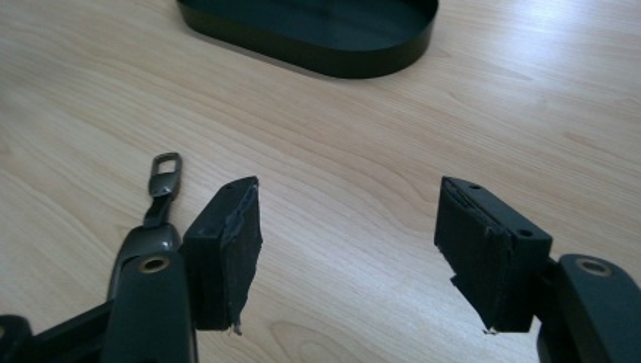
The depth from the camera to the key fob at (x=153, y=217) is 21.1cm.
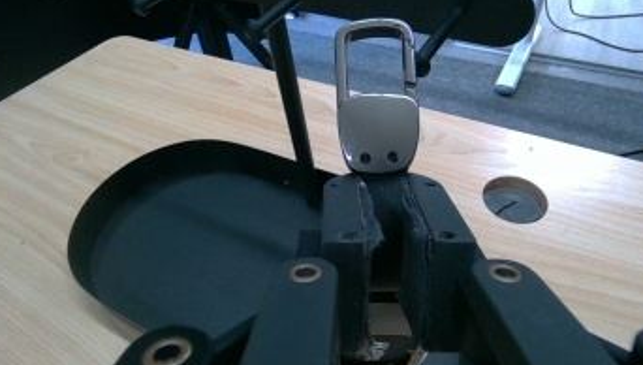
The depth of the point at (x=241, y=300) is 28.0cm.
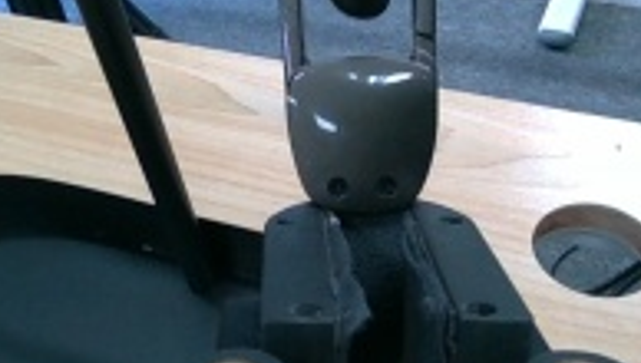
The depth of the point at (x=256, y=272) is 28.3cm.
